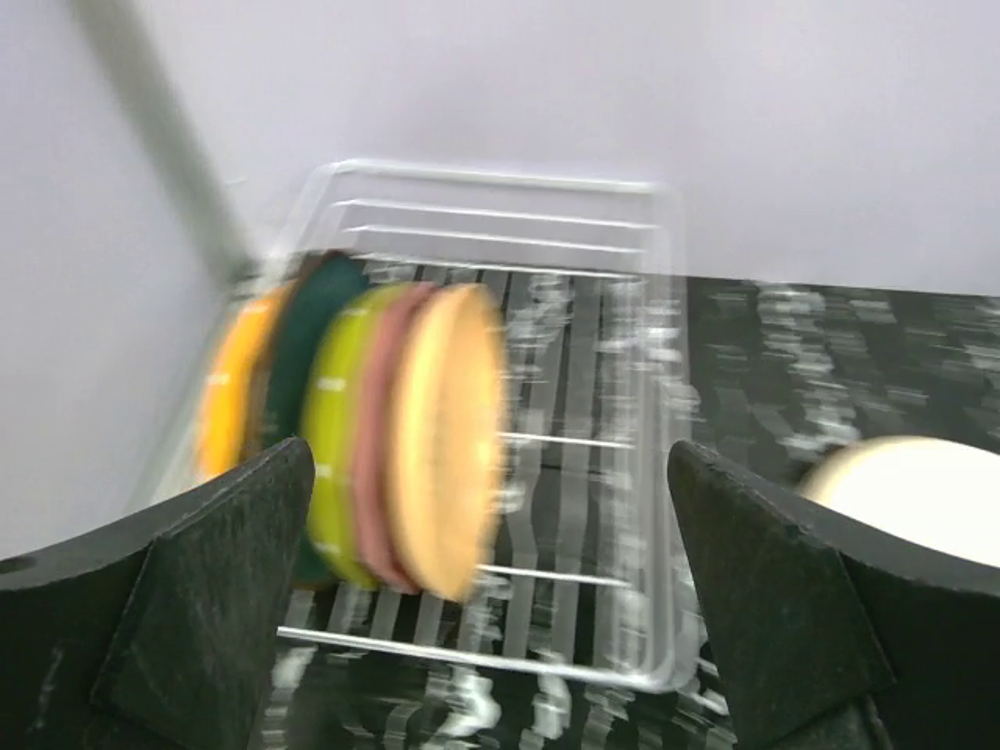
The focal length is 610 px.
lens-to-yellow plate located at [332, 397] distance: 312 millimeters.
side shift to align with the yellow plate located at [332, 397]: 86 millimeters left.
